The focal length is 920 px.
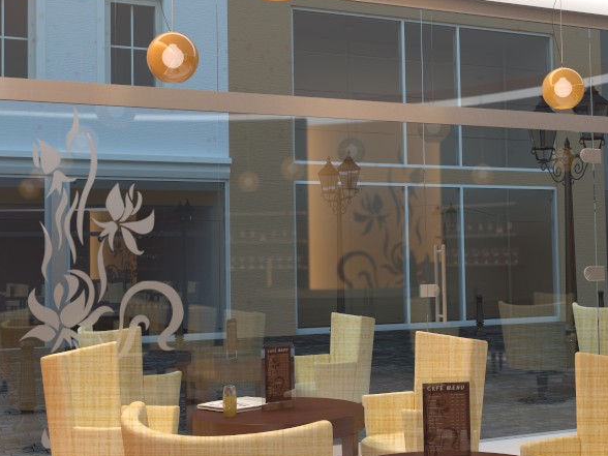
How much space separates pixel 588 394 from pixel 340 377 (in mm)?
3122

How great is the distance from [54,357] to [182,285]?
6.65 feet

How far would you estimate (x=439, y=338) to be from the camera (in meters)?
5.20

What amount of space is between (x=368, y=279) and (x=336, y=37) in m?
1.82

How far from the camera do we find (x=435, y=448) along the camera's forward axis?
10.2 feet

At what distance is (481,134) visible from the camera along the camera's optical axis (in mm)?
7259

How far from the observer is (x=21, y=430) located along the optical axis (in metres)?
5.92

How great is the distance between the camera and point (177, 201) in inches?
250

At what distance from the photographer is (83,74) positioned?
616cm

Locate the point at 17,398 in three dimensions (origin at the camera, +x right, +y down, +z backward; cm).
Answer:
(-180, 108, -592)

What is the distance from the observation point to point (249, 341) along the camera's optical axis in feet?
21.3

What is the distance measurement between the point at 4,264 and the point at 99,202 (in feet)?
2.33

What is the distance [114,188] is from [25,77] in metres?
0.90

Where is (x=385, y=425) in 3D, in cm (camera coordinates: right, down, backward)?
(46, 111, -514)

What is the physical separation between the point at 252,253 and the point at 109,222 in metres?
1.02

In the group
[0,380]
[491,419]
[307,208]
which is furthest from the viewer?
[491,419]

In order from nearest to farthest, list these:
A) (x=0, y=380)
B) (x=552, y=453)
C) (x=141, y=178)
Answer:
1. (x=552, y=453)
2. (x=0, y=380)
3. (x=141, y=178)

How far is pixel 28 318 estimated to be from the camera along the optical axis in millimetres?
5964

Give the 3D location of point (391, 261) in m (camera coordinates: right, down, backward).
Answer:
(0.66, 0.25, -6.92)

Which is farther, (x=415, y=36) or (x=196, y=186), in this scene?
(x=415, y=36)

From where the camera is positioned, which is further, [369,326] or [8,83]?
[369,326]

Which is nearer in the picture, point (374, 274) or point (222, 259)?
point (222, 259)

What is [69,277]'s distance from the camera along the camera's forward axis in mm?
6067
